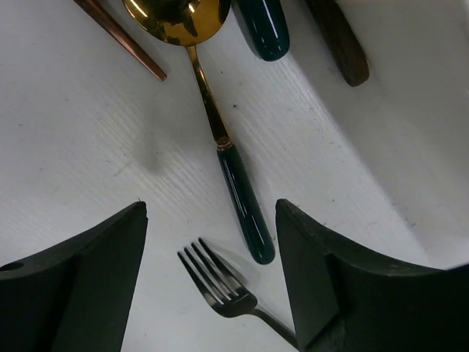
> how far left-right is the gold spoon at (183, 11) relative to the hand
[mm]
left by 10 millimetres
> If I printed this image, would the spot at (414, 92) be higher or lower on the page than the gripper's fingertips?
higher
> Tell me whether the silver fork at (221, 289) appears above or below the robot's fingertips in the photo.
below
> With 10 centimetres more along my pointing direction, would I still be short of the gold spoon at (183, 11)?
no
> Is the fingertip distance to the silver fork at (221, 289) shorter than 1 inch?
no
